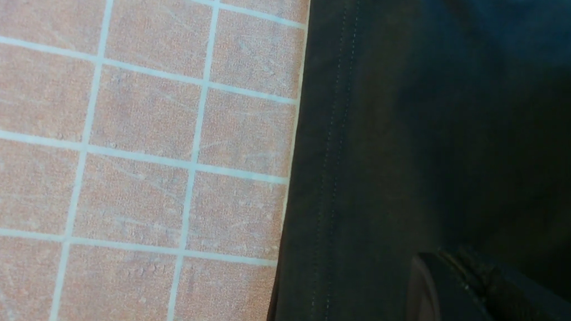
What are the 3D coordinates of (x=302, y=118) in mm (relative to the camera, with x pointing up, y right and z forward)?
(21, 8, 248)

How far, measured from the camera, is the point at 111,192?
0.708 feet

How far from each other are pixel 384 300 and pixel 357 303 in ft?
0.045

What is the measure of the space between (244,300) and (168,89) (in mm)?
104

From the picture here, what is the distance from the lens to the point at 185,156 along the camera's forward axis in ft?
0.753

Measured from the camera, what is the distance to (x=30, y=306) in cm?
20.1

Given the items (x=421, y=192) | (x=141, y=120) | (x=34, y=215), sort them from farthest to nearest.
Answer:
(x=421, y=192)
(x=141, y=120)
(x=34, y=215)

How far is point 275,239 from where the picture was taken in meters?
0.239

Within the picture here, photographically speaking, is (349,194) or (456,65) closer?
(349,194)

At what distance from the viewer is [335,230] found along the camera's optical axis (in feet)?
0.791

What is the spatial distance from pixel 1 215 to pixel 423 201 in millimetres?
192

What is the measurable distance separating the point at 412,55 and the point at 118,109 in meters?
0.148

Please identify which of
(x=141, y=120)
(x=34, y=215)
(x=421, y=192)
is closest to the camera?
(x=34, y=215)

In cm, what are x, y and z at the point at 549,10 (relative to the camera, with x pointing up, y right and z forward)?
(8.7, 15.3, 30.3)

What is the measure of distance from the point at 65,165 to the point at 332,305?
5.32 inches

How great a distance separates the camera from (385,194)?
249 mm

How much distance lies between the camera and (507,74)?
11.10 inches

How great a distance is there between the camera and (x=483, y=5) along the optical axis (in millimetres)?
283

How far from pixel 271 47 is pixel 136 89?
7.0cm

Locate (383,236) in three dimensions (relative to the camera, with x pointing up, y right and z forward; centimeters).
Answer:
(-3.7, 4.7, 24.6)

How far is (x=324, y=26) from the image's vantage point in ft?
0.836

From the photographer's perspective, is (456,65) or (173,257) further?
(456,65)

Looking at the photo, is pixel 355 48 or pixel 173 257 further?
pixel 355 48
